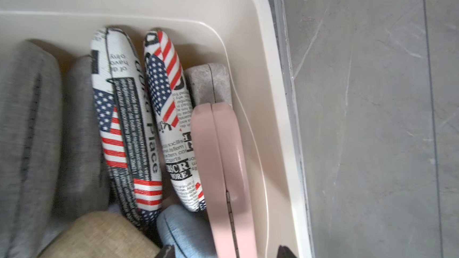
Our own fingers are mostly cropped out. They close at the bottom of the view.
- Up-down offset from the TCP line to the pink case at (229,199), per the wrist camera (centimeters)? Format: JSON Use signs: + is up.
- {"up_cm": 0.8}
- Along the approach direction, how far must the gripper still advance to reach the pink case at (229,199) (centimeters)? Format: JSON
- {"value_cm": 3.1}
